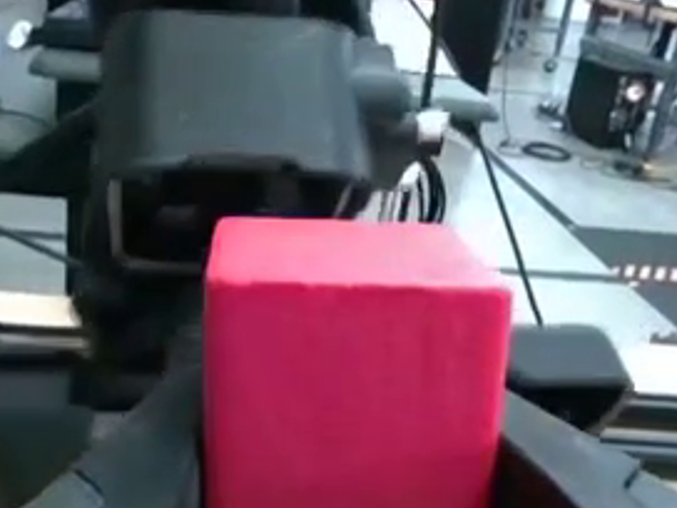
**Question:** From the camera's viewpoint, is the spot at [601, 165] closer in than the spot at [235, 419]?
[A] No
[B] Yes
**Answer:** A

**Question:** the camera and the spot at [155, 31] less than 7.7 cm apart?
[A] Yes
[B] No
**Answer:** B

**Question:** I'd like to know the distance between the spot at [158, 73] and the spot at [155, 31]. (Unit: centimetres)
**Answer:** 0.9 cm

**Question:** What's the distance to the spot at [158, 73] from the camera position?
[A] 6.8 cm
[B] 3.4 cm
[C] 1.8 cm
[D] 13.3 cm
**Answer:** D

**Question:** Straight-line distance, the spot at [342, 63] to the spot at [601, 165]?
[A] 676.4 cm
[B] 478.7 cm
**Answer:** B

